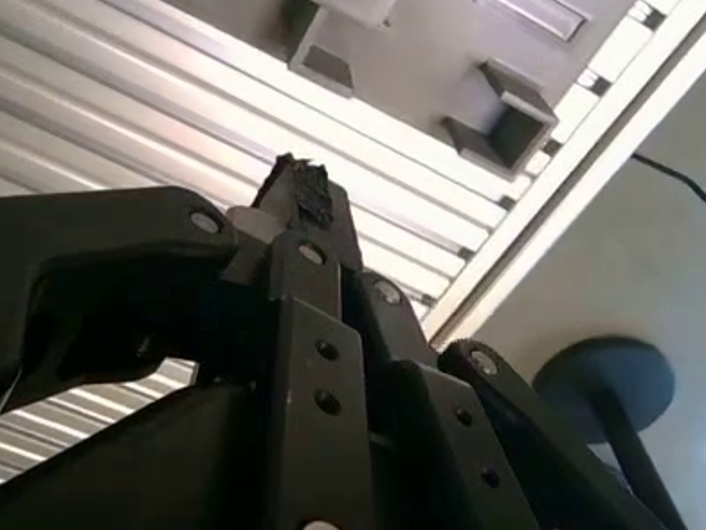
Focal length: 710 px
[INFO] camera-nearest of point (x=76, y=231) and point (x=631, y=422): point (x=76, y=231)
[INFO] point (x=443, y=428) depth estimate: 88 millimeters
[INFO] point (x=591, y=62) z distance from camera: 368 millimeters
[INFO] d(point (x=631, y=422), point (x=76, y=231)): 1660 millimeters
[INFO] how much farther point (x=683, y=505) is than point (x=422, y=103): 1554 millimeters
